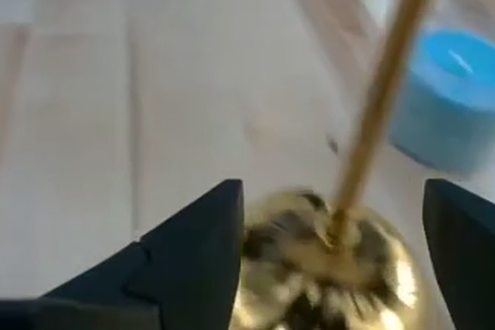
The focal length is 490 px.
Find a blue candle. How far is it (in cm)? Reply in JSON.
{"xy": [465, 85], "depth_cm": 17.8}
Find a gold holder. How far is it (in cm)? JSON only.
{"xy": [330, 303], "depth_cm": 13.2}
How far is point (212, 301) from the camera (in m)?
0.080
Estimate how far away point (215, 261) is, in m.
0.081
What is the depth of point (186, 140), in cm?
18.9
